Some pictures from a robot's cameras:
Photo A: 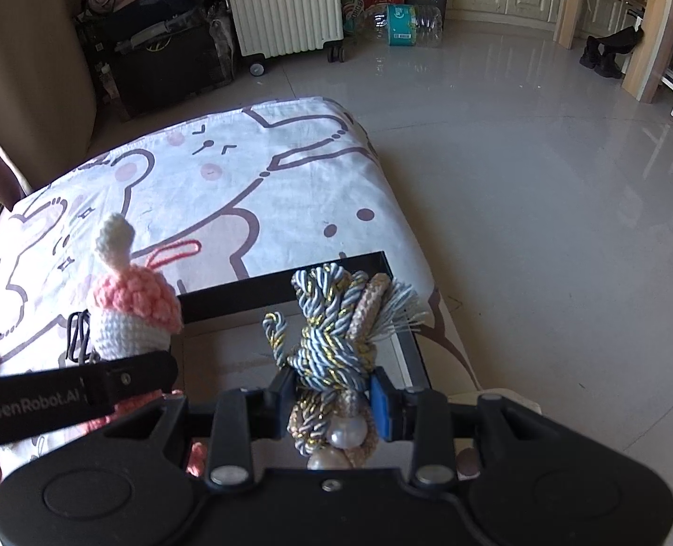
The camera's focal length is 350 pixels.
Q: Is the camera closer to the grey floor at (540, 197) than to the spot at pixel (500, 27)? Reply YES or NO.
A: YES.
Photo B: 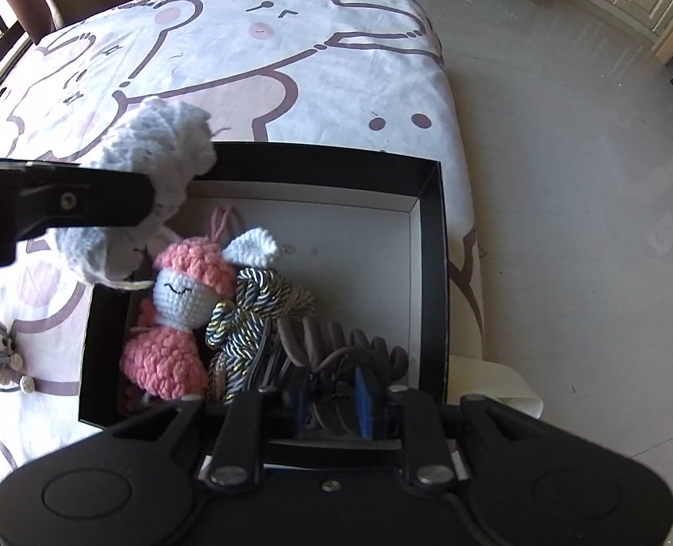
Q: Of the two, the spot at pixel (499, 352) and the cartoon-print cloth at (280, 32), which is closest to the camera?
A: The cartoon-print cloth at (280, 32).
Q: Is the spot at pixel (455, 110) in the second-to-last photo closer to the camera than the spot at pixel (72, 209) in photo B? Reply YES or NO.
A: NO.
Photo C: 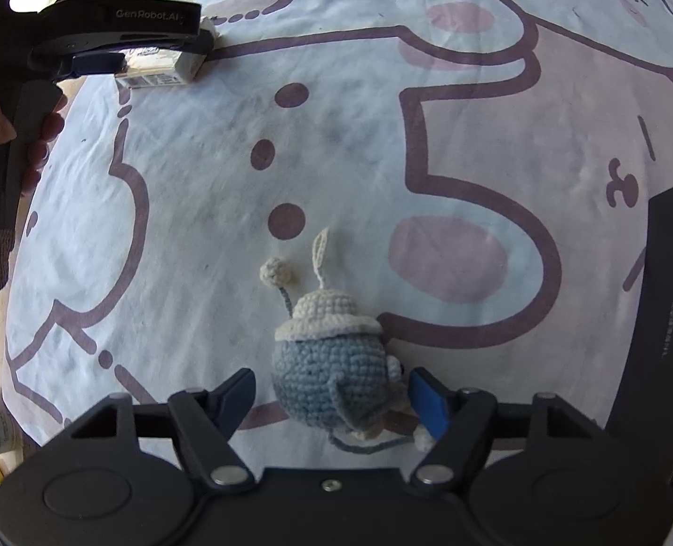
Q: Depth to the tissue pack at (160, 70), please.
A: 19.6cm.
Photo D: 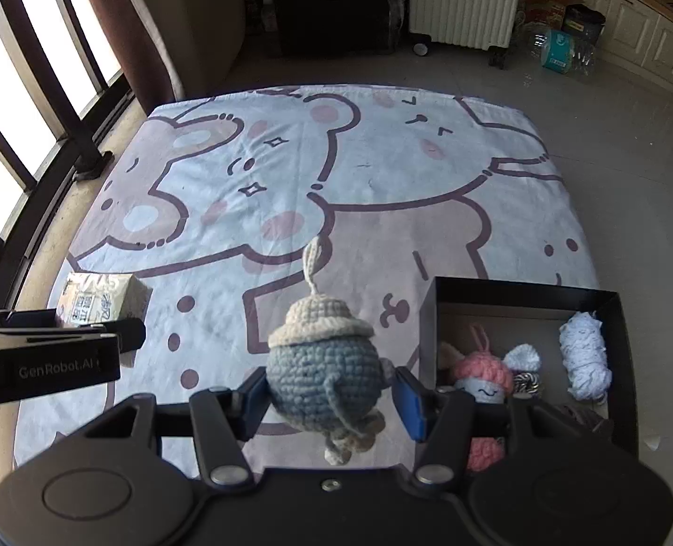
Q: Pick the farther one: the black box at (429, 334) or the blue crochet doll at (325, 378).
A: The black box.
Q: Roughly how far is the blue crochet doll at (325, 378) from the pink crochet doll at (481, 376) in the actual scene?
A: 18.6cm.
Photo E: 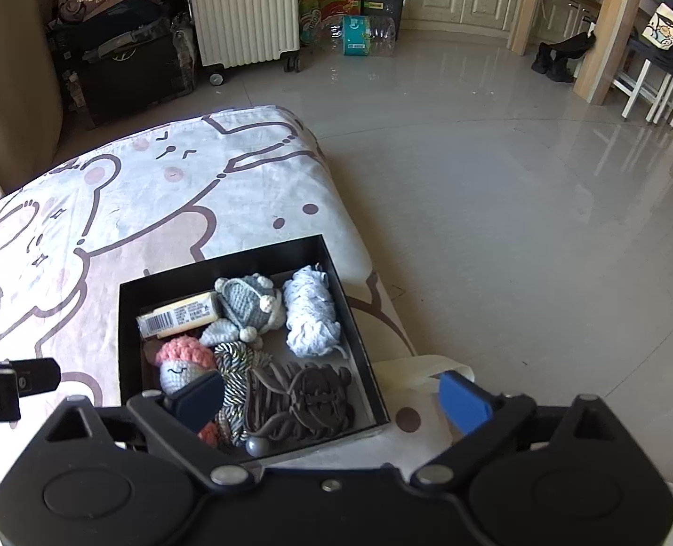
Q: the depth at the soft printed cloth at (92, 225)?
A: 42.5cm.
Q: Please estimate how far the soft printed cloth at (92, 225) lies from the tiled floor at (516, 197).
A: 84.5cm.
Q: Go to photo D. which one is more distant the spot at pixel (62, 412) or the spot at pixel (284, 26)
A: The spot at pixel (284, 26).
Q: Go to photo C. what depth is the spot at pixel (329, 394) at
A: 11.5cm.
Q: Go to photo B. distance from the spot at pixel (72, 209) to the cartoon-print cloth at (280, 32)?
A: 38.4cm.
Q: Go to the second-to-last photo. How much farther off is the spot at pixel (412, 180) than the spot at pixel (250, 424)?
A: 33.4cm.
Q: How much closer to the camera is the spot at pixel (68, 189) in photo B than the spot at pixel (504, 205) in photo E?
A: 64.0cm.
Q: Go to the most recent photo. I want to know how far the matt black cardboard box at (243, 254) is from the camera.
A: 31.1cm.
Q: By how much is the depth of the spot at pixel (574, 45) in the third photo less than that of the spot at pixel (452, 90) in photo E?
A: 87.4cm.
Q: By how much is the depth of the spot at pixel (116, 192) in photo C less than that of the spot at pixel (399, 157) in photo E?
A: 57.9cm.
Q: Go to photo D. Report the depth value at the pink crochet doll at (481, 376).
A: 25.0cm.
